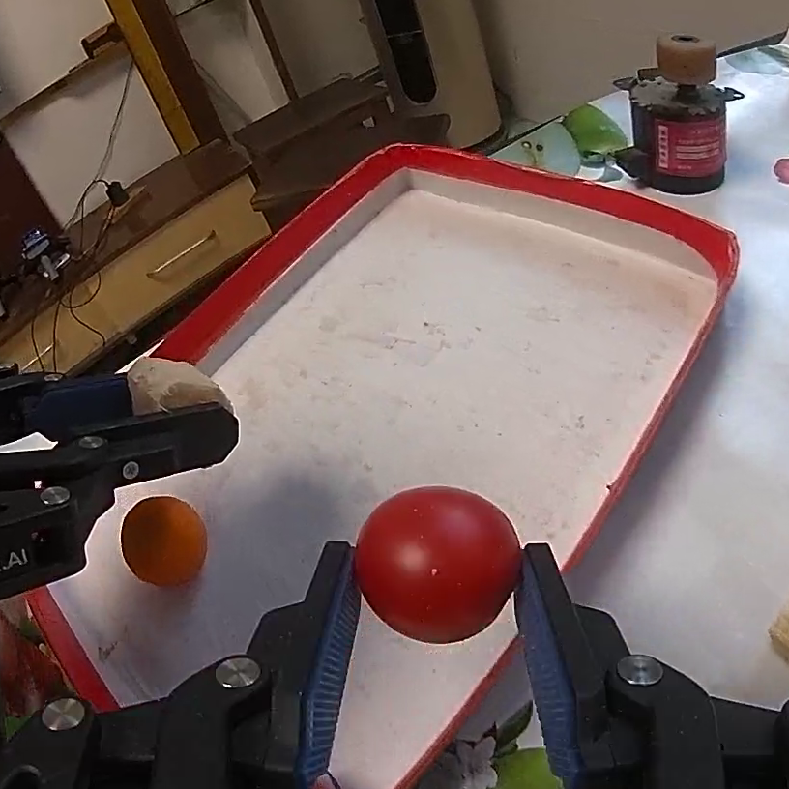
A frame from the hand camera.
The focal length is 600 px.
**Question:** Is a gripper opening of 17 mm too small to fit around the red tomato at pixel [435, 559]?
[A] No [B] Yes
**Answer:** B

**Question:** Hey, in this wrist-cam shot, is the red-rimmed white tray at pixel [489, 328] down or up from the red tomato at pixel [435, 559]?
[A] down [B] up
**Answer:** B

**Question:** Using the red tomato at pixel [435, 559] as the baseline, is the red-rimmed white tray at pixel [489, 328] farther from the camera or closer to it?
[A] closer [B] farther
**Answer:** B

